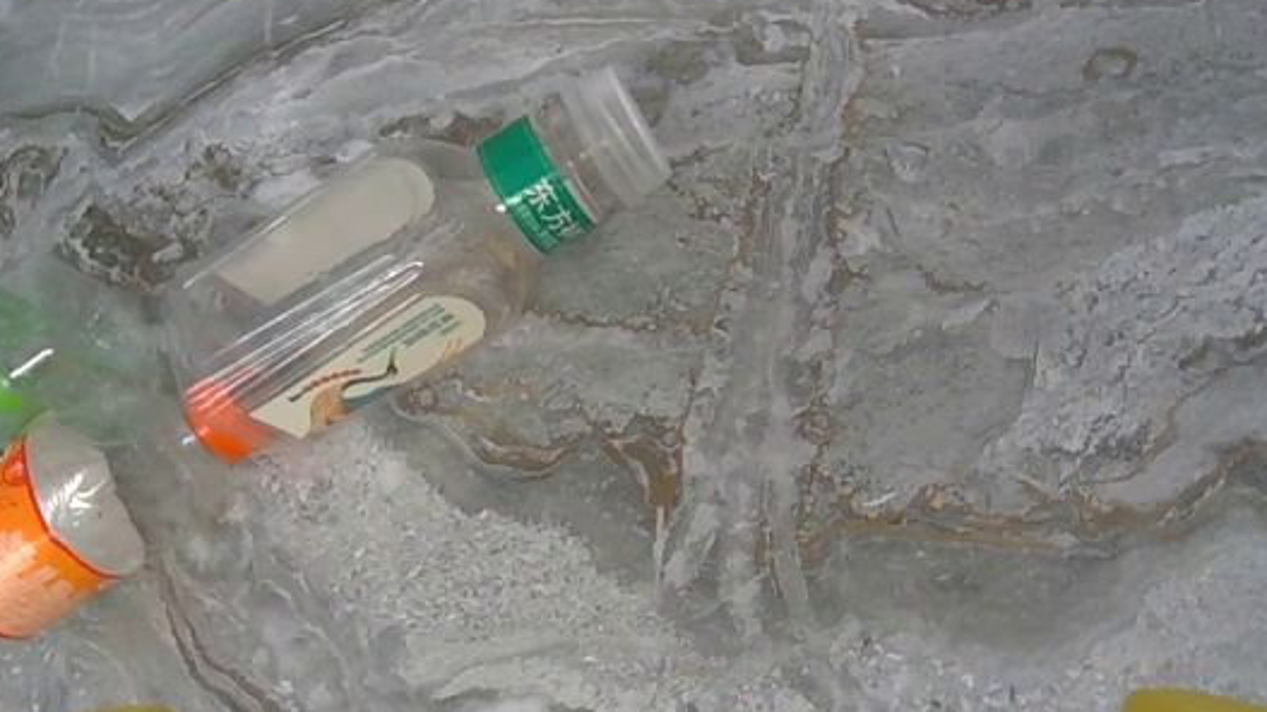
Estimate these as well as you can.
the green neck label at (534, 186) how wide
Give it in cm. Somewhere near 1.9 centimeters.
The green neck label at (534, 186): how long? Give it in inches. My estimate is 1.5 inches.
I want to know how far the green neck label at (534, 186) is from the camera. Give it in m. Maybe 0.274 meters.
